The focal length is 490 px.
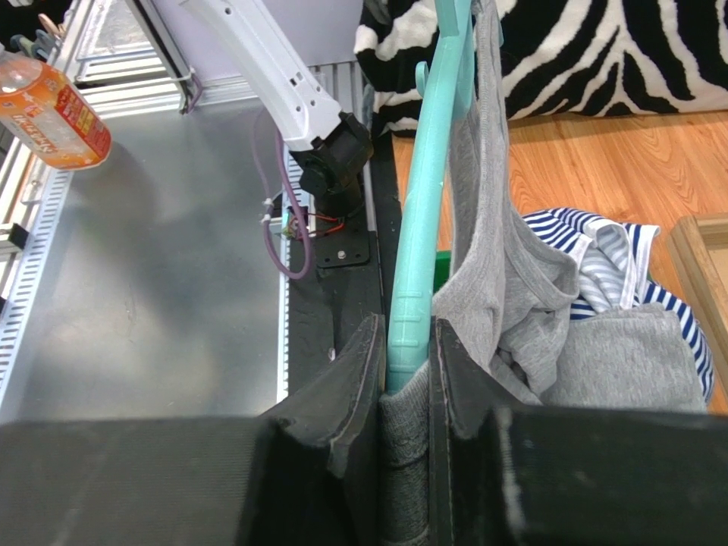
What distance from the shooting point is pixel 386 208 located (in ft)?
2.252

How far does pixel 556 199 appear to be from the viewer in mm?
647

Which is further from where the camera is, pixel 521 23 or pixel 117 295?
pixel 117 295

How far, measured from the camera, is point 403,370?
0.406 feet

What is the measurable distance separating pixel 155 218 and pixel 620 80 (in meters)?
0.678

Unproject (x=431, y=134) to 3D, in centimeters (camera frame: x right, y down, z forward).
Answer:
(2.3, -4.6, 16.1)

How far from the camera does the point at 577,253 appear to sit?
40.3 cm

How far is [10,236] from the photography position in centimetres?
72.4

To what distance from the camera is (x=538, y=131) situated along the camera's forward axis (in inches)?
28.03

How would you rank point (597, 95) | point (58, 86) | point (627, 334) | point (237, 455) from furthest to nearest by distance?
point (58, 86), point (597, 95), point (627, 334), point (237, 455)

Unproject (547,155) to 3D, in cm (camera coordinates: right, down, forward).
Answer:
(26.6, -17.0, 68.6)

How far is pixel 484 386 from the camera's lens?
3.50 inches

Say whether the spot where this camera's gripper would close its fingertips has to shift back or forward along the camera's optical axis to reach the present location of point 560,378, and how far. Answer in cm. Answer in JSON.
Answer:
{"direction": "forward", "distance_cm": 23.4}

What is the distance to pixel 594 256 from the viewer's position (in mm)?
409

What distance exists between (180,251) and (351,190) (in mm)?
258

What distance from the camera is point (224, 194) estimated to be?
74.0 cm

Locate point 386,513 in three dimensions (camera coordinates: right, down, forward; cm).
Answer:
(0.5, 5.3, 10.8)

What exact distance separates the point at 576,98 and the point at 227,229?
0.517 metres

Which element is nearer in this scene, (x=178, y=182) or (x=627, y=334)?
(x=627, y=334)

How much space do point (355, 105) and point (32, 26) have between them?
84.9cm

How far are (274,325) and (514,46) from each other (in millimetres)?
460

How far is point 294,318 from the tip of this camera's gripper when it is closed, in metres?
0.477

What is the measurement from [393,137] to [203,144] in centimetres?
30.6

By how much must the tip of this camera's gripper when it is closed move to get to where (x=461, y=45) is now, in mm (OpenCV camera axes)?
(25, -102, 31)

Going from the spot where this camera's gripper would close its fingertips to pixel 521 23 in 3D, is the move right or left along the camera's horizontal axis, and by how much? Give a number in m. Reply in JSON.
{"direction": "right", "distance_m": 0.181}

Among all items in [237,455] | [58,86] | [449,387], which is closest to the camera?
[237,455]
